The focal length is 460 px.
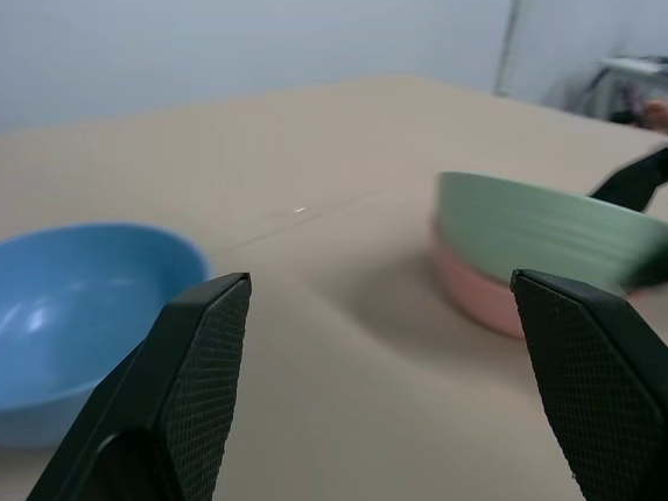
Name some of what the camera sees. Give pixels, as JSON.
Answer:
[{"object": "pink bowl", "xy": [480, 303]}]

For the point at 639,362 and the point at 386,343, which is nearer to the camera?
the point at 639,362

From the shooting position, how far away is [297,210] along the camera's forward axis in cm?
44.0

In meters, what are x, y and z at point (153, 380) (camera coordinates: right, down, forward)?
(-0.024, 0.017, 0.062)

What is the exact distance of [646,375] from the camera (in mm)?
61

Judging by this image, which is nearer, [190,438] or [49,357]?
[190,438]

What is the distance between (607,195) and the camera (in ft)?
0.935

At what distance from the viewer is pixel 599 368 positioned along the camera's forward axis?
2.68 inches

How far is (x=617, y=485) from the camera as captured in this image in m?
0.065

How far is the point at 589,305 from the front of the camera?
0.240ft

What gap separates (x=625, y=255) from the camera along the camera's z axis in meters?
0.230

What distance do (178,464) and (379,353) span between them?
224 millimetres

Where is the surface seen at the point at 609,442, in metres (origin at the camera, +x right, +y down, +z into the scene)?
(0.040, 0.028, 0.066)

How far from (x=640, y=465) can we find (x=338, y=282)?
0.282 meters

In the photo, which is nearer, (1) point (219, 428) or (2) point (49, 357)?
(1) point (219, 428)

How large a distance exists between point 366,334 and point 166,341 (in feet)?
0.760

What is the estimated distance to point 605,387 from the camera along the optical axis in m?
0.067

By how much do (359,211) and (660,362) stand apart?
15.18 inches
